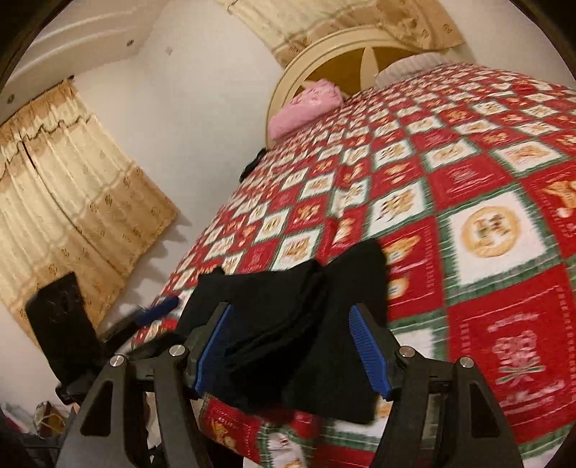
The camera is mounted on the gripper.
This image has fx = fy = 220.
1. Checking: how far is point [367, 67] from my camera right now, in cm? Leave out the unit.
114.5
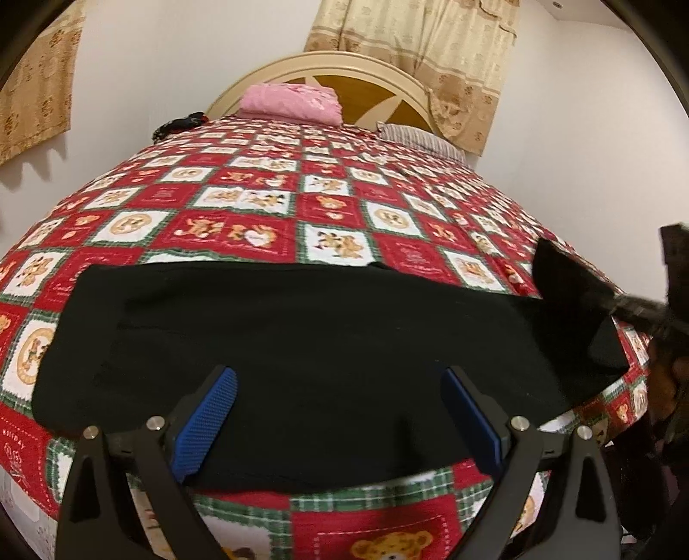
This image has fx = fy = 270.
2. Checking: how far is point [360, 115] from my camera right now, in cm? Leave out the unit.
145.9
